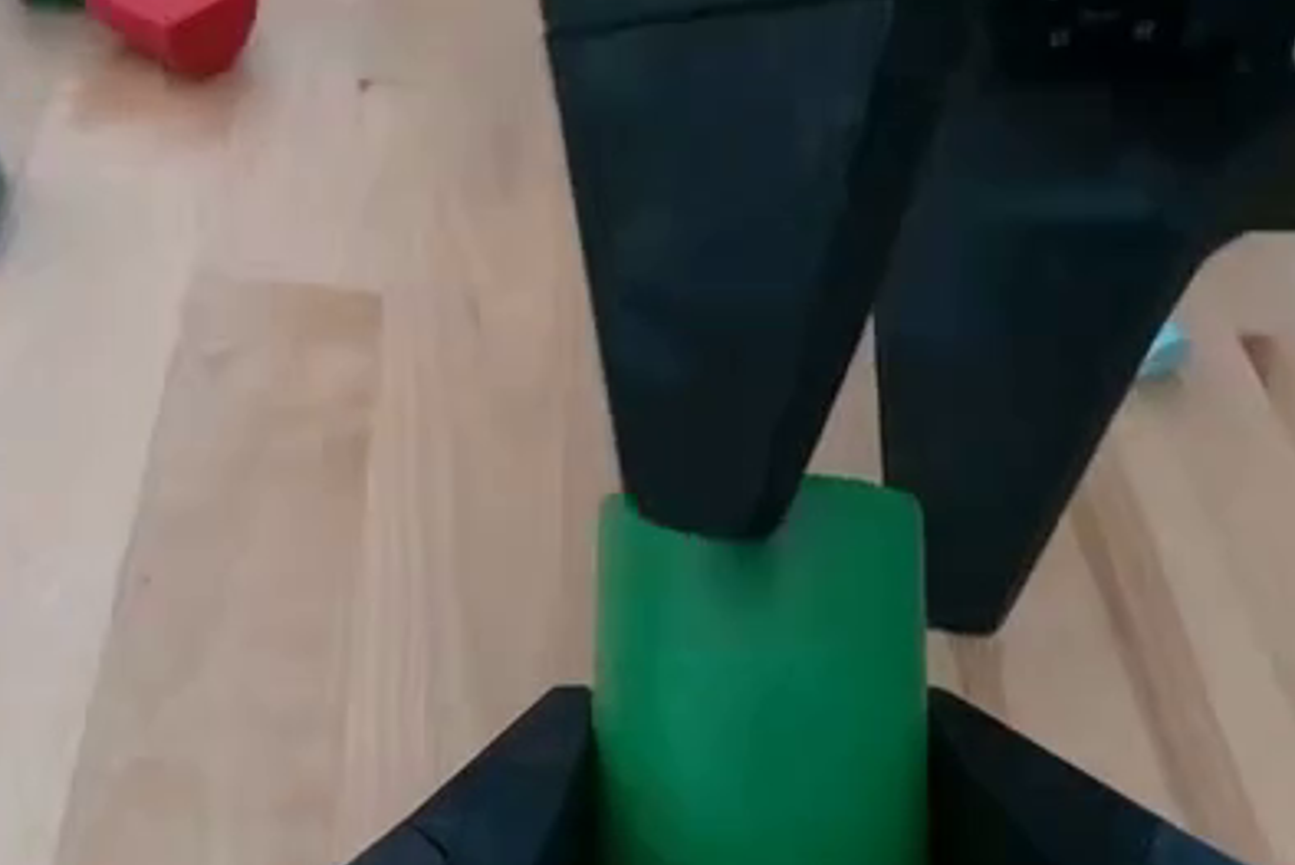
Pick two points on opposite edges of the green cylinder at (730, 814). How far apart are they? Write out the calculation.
Real size ≈ 2.6 cm
Endpoints: (599, 814), (925, 814)
Size in the image = 925 - 599 = 326 px
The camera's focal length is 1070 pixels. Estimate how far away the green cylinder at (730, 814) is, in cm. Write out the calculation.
Depth = focal length × real size / size in the image = 1070 × 2.6 / 326 = 8.5 cm
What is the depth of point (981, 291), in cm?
12.8
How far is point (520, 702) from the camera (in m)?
0.224
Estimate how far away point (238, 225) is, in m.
0.283
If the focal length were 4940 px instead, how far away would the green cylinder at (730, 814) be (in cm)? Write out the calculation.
Depth = focal length × real size / size in the image = 4940 × 2.6 / 326 = 39.4 cm
